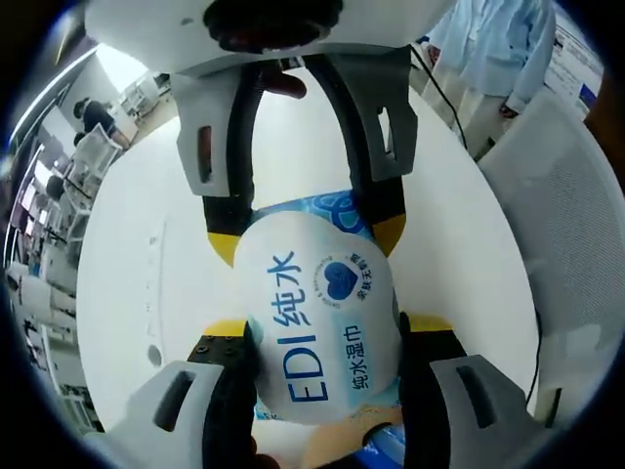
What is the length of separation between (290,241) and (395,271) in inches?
6.80

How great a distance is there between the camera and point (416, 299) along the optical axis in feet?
0.689

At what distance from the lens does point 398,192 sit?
9.3 centimetres

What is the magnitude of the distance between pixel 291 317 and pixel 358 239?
1.84 inches

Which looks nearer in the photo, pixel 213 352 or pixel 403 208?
pixel 213 352

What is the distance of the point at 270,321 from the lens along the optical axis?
0.277 feet

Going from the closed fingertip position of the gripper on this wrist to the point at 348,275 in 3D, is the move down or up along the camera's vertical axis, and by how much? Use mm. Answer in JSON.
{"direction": "up", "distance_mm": 29}

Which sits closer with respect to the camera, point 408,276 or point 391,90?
point 391,90

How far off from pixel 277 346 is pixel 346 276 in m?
0.045

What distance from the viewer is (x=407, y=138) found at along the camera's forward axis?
76 millimetres

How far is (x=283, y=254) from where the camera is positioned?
3.68 inches

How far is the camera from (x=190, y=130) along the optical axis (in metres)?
0.067

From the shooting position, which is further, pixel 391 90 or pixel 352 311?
pixel 352 311

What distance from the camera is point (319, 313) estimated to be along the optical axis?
8.3 centimetres

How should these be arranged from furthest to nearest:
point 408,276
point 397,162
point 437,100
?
point 437,100 → point 408,276 → point 397,162

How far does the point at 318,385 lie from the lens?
0.072 metres

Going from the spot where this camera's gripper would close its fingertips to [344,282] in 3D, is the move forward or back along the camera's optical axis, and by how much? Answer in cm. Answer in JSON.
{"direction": "back", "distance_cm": 3.7}

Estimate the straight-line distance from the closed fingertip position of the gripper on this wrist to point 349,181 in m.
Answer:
0.204

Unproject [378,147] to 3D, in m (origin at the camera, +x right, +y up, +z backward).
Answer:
(0.023, 0.032, -0.078)

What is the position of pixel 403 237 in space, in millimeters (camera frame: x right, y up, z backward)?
(102, -14, -243)

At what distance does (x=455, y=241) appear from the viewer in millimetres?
230

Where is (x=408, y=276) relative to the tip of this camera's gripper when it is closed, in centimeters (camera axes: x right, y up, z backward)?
(10.5, -0.8, -9.9)

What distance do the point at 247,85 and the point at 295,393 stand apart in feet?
0.431

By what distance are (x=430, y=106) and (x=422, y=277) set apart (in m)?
0.360

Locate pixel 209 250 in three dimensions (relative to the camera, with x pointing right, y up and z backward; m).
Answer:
(-0.165, -0.036, -0.271)

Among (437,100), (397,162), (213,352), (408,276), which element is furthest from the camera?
(437,100)

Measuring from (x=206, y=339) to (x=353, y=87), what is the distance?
11.7 centimetres
